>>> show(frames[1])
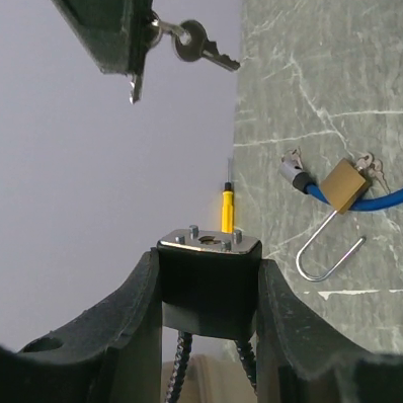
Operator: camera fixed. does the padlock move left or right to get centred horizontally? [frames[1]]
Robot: left
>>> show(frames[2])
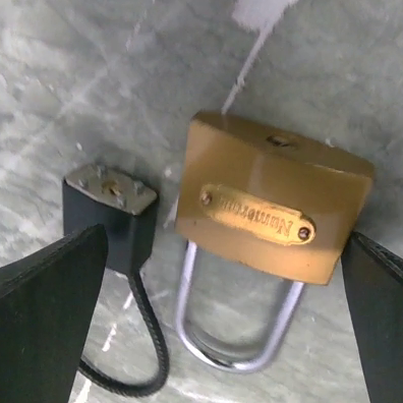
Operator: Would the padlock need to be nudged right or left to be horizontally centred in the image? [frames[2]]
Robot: left
